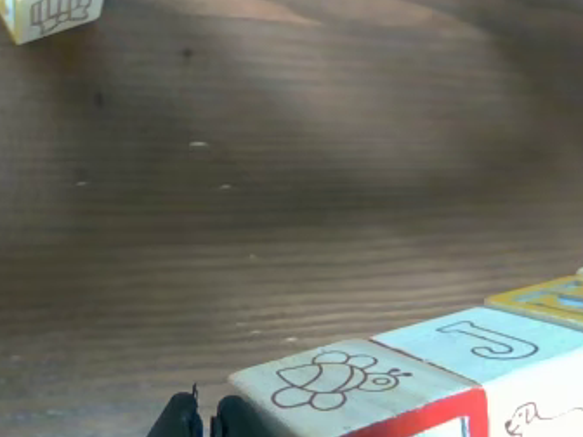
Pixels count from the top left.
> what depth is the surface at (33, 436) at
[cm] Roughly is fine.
That's 15 centimetres.
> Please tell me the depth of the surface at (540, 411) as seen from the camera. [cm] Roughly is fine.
I'd estimate 10 centimetres.
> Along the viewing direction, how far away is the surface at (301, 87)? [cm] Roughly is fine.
Somewhere near 22 centimetres.
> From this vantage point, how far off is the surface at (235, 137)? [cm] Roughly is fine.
21 centimetres from the camera.
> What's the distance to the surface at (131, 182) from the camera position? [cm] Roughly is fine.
Around 18 centimetres.
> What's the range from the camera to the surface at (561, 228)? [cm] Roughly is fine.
Roughly 27 centimetres.
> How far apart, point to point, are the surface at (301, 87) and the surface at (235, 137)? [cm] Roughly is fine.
That's roughly 4 centimetres.
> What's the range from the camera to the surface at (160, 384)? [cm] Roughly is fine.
The camera is 17 centimetres from the surface at (160, 384).
